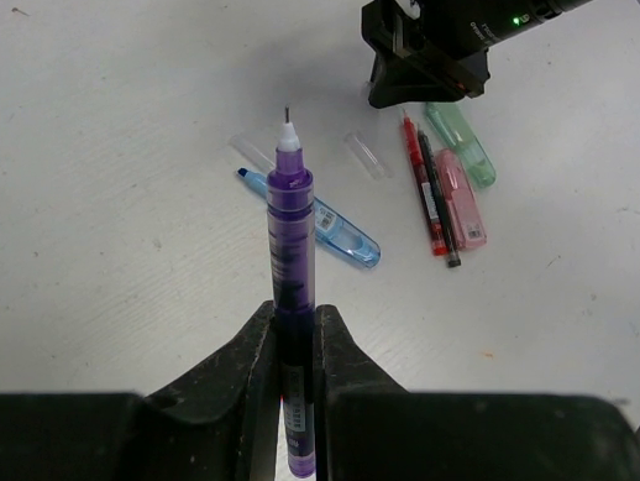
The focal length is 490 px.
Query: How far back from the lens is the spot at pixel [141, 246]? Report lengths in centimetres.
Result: 30.7 centimetres
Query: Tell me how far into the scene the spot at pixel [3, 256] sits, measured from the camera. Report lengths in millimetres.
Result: 279 millimetres
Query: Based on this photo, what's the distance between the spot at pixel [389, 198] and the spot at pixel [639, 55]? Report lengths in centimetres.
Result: 38.5 centimetres
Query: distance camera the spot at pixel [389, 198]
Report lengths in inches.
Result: 15.0 inches
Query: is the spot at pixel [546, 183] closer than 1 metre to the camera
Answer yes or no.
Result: Yes
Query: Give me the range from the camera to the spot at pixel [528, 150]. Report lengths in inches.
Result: 17.6 inches
